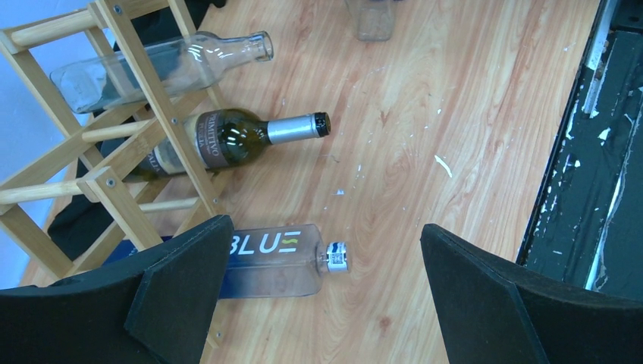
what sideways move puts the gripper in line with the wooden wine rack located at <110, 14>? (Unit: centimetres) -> left: 18.5 cm
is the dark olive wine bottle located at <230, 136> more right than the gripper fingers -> no
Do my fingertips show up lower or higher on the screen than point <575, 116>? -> lower
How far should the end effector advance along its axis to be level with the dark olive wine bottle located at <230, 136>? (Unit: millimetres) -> 201 mm
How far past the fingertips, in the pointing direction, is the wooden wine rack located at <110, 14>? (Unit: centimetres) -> 19.9 cm
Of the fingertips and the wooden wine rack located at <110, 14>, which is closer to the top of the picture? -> the wooden wine rack located at <110, 14>
